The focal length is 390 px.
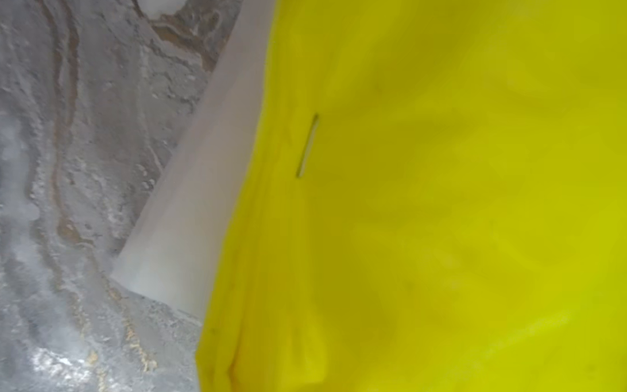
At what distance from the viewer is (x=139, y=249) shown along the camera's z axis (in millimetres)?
143

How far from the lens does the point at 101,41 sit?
134 mm

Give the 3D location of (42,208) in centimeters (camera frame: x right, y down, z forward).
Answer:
(-10.3, 0.4, 13.1)

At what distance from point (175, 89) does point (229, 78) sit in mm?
21

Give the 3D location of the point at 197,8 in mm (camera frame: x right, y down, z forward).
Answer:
(-43, -63, 144)

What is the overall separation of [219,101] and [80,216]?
68 millimetres

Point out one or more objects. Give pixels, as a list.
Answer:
- white folded sheet (211, 190)

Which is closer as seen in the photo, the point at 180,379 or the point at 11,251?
the point at 11,251

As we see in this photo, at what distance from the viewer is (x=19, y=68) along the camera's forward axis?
0.414 feet

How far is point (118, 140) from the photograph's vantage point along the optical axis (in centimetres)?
13.8

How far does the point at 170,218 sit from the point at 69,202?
39mm

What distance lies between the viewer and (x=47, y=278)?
5.25 inches

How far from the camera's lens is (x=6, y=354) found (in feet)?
0.427

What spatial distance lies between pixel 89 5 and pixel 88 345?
12.1cm

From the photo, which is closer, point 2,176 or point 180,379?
point 2,176

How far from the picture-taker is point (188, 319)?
5.98 inches

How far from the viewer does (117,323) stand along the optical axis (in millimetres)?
143
